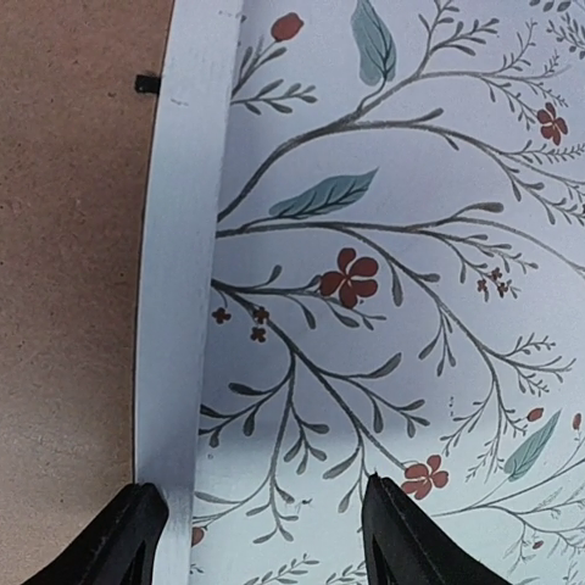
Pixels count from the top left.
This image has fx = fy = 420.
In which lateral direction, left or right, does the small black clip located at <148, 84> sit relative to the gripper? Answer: Left
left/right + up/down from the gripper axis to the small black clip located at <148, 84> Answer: 2.4 centimetres to the left, 9.3 centimetres up
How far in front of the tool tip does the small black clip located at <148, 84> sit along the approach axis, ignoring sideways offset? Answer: 3.2 centimetres
